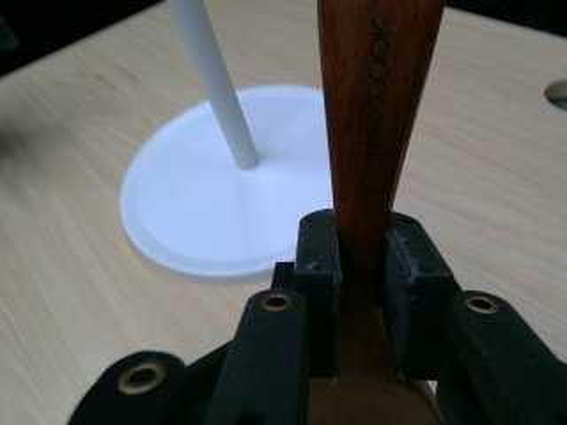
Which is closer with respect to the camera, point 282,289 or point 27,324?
point 282,289

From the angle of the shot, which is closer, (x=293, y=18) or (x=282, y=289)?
(x=282, y=289)

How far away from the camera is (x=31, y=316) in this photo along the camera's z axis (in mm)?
278

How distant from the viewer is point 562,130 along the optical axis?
0.290m

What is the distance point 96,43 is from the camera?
53.2cm

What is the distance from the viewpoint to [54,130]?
0.419m

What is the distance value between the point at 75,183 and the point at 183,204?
0.125m

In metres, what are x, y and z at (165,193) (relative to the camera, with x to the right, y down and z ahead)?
(-0.091, -0.015, 0.311)

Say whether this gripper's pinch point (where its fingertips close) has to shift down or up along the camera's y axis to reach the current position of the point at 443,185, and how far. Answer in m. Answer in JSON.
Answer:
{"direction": "up", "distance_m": 0.027}

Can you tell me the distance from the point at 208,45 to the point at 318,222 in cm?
18.0

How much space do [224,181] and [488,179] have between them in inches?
7.91

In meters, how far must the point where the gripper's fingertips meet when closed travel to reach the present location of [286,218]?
0.163

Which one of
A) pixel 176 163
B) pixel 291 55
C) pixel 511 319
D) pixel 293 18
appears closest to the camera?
pixel 511 319

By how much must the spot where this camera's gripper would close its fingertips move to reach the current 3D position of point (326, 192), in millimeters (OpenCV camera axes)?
(13, -21, 169)

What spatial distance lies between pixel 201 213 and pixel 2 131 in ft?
0.950

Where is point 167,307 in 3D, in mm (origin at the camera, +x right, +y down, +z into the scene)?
(-76, 62, 261)

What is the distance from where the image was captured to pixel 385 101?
0.213 feet

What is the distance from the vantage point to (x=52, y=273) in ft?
0.977

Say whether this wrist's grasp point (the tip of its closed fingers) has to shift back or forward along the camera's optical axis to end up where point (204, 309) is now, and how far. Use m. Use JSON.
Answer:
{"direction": "forward", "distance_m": 0.143}

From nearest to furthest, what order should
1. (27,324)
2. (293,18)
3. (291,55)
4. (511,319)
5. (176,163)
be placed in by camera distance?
(511,319) → (27,324) → (176,163) → (291,55) → (293,18)

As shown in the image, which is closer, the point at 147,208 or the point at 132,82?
the point at 147,208

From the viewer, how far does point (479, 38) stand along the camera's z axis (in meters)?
0.386

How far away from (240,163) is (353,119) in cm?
24.6

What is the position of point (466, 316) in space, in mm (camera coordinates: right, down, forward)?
(30, 17, 61)

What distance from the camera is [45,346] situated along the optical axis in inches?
10.28

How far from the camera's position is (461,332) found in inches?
2.35

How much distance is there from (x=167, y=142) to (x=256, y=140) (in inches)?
3.21
